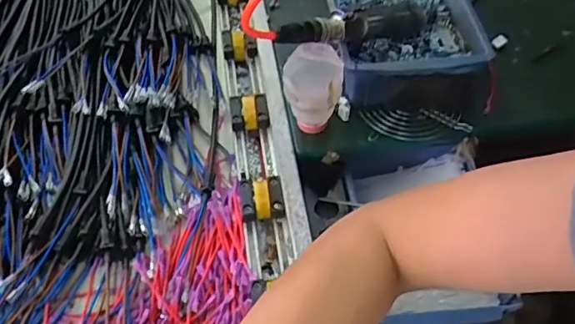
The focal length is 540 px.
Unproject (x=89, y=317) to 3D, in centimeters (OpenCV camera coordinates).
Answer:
(-22.8, 17.9, 62.1)

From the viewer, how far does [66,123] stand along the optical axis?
0.748 metres

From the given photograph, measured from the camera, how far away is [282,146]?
0.671 m

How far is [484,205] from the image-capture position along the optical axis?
12.55 inches

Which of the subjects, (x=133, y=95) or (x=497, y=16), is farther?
(x=497, y=16)

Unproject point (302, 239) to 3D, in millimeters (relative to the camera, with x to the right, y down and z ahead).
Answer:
(16, 84, 584)

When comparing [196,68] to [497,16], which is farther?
[497,16]

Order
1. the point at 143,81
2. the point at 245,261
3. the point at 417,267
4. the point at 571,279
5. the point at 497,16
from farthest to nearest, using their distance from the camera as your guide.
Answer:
the point at 497,16 → the point at 143,81 → the point at 245,261 → the point at 417,267 → the point at 571,279

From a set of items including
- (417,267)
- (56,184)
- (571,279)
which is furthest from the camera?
(56,184)

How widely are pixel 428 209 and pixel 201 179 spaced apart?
0.420 meters

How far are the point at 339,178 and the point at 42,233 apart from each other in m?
0.367

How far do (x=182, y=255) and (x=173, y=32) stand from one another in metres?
0.395

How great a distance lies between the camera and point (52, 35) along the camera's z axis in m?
0.874

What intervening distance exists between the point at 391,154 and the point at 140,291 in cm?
35.0

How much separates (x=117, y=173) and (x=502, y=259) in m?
0.517

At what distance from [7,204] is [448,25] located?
0.610 metres

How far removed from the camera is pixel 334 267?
0.343 metres

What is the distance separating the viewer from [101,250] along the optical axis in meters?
0.646

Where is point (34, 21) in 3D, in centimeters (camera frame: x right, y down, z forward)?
(-42.1, -23.4, 89.5)

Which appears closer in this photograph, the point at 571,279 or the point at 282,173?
the point at 571,279

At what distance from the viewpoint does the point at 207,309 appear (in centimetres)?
60.8

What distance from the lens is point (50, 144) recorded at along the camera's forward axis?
73.3 cm

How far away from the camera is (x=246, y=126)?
749 mm
